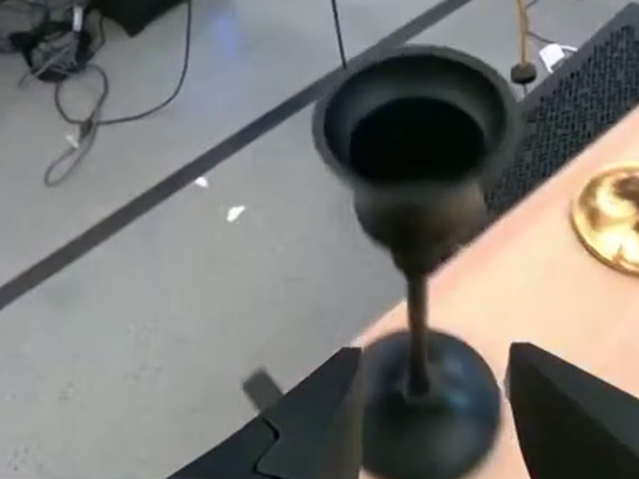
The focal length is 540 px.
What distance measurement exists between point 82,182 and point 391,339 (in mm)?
1717

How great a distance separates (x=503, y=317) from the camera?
0.783 feet

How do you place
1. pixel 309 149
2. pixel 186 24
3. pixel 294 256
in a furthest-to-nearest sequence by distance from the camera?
pixel 186 24, pixel 309 149, pixel 294 256

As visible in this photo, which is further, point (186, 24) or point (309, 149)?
point (186, 24)

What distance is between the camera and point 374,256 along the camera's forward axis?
141.4 cm

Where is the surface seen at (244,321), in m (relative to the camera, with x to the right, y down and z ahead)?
(-0.185, 0.208, 1.385)

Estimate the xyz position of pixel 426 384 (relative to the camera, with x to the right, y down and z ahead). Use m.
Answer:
(0.042, 0.057, 0.205)

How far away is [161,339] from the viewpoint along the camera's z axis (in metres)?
1.405

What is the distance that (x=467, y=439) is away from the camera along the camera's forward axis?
0.672 ft

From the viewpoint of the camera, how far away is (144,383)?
53.13 inches

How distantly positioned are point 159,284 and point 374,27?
3.740ft

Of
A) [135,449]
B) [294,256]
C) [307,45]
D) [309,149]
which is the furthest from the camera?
[307,45]

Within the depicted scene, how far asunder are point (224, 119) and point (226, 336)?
0.757 meters

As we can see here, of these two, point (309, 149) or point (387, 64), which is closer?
point (387, 64)

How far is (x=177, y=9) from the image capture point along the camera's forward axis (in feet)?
7.163

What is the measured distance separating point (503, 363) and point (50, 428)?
1.378 metres

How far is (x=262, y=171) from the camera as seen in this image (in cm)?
164.6

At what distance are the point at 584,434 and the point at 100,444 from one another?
140.8 centimetres

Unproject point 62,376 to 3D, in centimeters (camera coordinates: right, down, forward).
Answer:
(-63.6, 34.4, 140.5)

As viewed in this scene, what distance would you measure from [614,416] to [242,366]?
1304 mm

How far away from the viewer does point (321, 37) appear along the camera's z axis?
1940 millimetres

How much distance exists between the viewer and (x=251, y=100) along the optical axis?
5.976ft

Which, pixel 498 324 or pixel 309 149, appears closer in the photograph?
pixel 498 324
